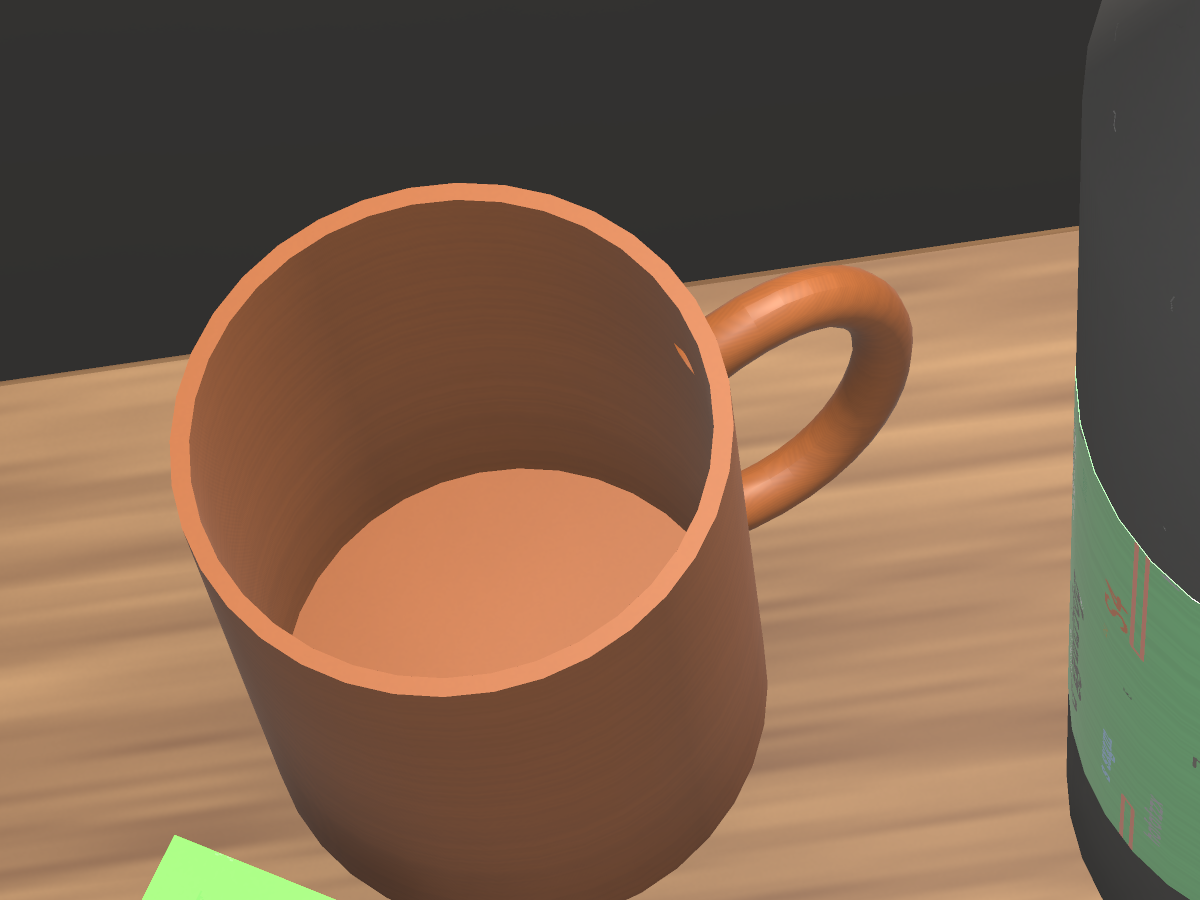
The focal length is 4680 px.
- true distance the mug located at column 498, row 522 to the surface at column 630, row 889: 7.2 centimetres
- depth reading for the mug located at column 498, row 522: 81.3 centimetres
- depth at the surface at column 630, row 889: 78.3 centimetres
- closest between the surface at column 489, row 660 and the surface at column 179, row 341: the surface at column 489, row 660
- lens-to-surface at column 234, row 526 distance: 75.2 centimetres
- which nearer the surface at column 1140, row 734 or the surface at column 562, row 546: the surface at column 1140, row 734
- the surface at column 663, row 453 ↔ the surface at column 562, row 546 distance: 3.4 centimetres
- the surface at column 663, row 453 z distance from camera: 78.5 centimetres
